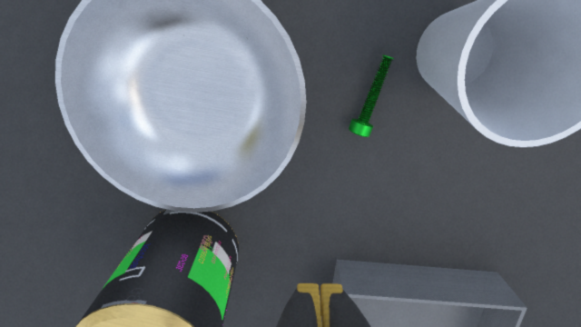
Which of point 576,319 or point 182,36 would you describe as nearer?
point 182,36

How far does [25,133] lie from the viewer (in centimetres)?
25.2

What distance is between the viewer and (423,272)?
28.6cm

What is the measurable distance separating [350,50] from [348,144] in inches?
2.51

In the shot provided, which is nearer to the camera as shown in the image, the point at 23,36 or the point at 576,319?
the point at 23,36

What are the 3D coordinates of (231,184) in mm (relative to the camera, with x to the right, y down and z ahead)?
(-39, 14, 237)

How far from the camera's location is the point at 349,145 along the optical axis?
25.6 centimetres

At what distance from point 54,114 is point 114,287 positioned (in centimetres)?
13.4

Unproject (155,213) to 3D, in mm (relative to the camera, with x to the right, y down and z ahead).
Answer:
(-102, 38, 275)

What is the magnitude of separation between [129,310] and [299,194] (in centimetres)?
13.6

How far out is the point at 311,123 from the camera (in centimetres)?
25.0

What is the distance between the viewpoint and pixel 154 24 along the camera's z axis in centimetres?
21.7

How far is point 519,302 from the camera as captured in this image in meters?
0.262

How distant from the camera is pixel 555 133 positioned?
0.537ft

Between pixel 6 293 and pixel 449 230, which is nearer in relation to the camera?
pixel 449 230

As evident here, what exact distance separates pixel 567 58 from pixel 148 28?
0.227 m

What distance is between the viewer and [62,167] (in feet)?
0.859

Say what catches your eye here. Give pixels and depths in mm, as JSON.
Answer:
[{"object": "can", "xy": [171, 275], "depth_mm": 196}, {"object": "bolt", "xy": [370, 101], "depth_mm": 234}, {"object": "bowl", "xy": [182, 97], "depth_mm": 240}, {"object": "cup", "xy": [508, 67], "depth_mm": 215}]
